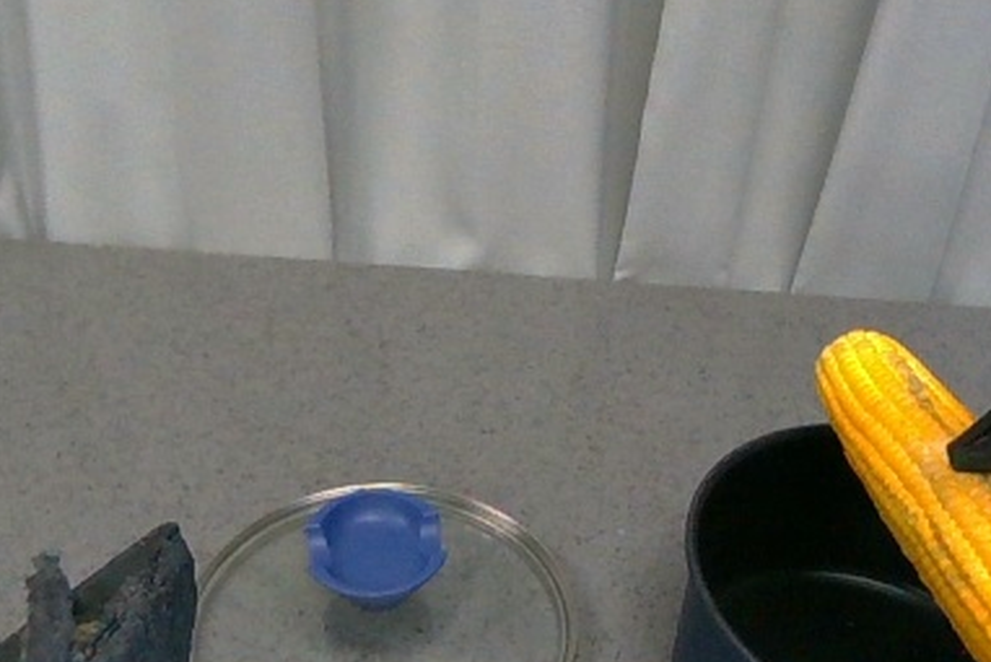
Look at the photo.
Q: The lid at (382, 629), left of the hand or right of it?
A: left
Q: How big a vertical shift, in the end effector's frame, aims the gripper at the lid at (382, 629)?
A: down by 25.2 centimetres
